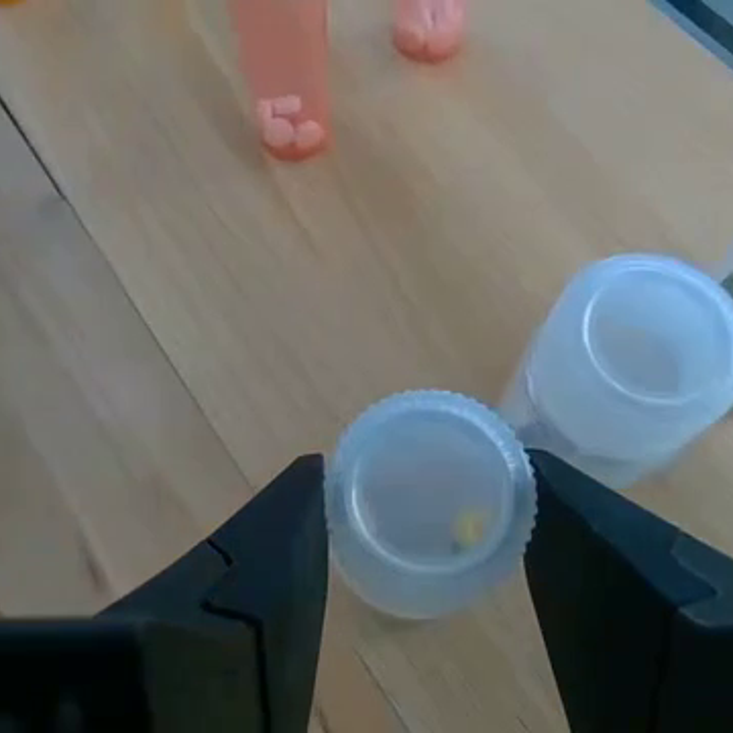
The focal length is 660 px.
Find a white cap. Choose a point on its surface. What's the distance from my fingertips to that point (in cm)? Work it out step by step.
Where the fingertips would meet: pixel (428, 481), depth: about 10.9 cm
White cap: pixel (428, 501), depth: about 9.8 cm
Ahead = object depth - fingertip depth = 9.8 - 10.9 = -1.1 cm
Right of the fingertips: about -0.1 cm
Down from the fingertips: about 0.1 cm
Distance = sqrt(ahead^2 + right^2 + down^2) = sqrt((-1.1)^2 + (-0.1)^2 + 0.1^2) = 1.1 cm
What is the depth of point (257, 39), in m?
0.15
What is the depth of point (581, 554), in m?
0.08
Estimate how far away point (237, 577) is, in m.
0.07
